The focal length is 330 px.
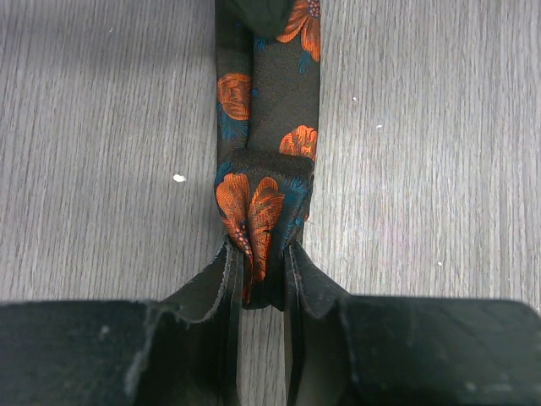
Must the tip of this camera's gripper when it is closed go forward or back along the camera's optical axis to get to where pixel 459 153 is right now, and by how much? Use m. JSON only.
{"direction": "forward", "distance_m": 0.021}

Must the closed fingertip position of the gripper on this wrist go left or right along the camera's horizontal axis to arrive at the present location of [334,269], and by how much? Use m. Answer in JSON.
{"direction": "right", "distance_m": 0.034}

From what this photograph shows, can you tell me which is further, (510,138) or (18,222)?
(510,138)

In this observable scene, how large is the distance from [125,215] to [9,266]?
56 millimetres

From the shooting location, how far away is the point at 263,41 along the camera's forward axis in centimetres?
15.6

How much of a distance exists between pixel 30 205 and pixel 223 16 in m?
0.13

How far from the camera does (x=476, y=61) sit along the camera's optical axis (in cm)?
17.6

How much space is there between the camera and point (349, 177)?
0.541 ft

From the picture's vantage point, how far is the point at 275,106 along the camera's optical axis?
154 mm

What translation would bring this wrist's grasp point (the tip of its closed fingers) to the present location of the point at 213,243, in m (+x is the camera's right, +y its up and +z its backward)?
(-0.024, 0.000, -0.007)

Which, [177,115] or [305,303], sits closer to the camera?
[305,303]

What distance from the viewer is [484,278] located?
0.542 feet

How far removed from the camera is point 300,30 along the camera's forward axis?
15.6cm

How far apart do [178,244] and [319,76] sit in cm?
10.5

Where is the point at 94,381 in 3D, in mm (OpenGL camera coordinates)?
(-16, -16, -29)

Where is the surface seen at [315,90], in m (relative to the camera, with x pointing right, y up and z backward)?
(0.021, 0.055, -0.159)

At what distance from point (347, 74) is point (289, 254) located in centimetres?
10.5

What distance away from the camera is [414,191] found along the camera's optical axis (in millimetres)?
167

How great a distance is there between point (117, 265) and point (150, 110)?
7.5 cm

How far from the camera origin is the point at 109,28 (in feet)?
0.54

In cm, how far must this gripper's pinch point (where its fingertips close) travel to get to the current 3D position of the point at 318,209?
3.3

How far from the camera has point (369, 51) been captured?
172 millimetres

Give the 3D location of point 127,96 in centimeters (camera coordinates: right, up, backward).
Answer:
(-7.0, 5.2, -16.0)

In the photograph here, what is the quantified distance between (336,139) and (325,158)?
0.45 inches

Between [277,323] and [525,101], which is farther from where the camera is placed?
[525,101]

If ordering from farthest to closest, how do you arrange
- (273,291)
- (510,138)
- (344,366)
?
(510,138), (273,291), (344,366)

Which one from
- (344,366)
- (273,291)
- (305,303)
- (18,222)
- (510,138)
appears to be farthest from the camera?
(510,138)
